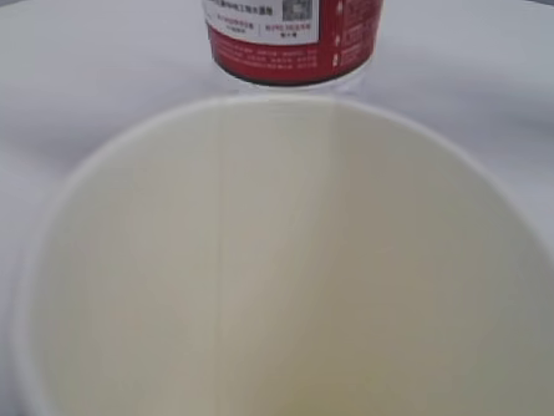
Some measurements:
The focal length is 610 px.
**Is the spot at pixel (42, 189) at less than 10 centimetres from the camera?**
No.

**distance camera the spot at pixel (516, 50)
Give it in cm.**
44.4 centimetres.

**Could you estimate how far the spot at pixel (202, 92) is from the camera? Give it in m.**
0.352 metres.

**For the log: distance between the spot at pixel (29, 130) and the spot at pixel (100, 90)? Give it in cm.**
5.7 centimetres.

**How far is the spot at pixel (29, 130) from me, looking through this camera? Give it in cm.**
29.7 centimetres.

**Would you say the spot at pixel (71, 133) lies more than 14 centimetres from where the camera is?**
Yes.

